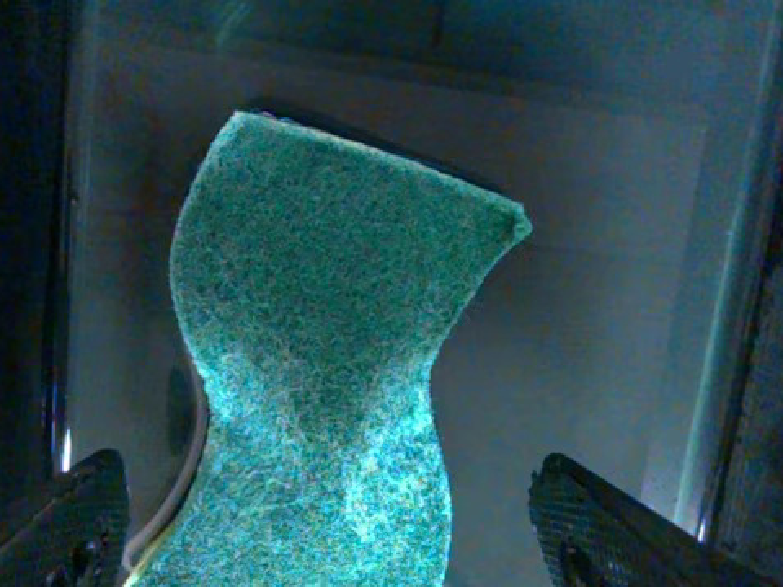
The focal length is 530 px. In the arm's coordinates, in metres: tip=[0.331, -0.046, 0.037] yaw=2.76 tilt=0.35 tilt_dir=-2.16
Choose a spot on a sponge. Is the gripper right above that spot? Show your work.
Sponge: pixel (330, 326)
Where the gripper would land: (321, 441)
Offset right in the image ~ 0.002 m
Offset up in the image ~ 0.025 m
Image right, in the arm's axes = (cos(yaw), sin(yaw)) = (cos(2.76), sin(2.76)) = (-0.928, 0.372)
Image up, in the arm's axes = (-sin(yaw), cos(yaw)) = (-0.372, -0.928)
Move = offset right * image right + offset up * image up = 0.002 * (-0.928, 0.372) + 0.025 * (-0.372, -0.928) = (-0.011, -0.022) m
Goal = tip + move = (0.331, -0.046) + (-0.011, -0.022) = (0.320, -0.068) m
Distance to move = sqrt((-0.011)**2 + (-0.022)**2) = 0.025 m
Lined up (within 0.02 m)? 0.025 >= 0.02, so no
